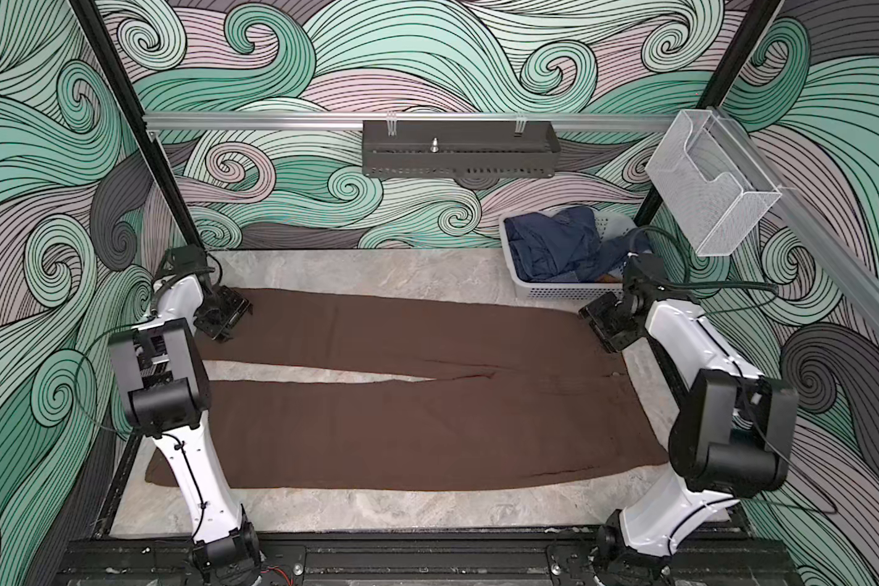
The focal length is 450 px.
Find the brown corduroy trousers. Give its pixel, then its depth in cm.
(538, 410), 92.8 cm
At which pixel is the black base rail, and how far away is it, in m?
(620, 557), 0.650 m
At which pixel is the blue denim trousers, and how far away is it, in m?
(563, 244), 1.148 m
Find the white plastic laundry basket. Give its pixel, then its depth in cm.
(607, 223), 120.9 cm
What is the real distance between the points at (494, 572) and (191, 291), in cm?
68.4
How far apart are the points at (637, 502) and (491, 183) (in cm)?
77.2
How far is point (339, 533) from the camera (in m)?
0.809
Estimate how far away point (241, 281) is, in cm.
117.9
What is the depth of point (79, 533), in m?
0.801
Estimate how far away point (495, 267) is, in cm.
122.0
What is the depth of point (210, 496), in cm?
61.6
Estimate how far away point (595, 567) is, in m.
0.729
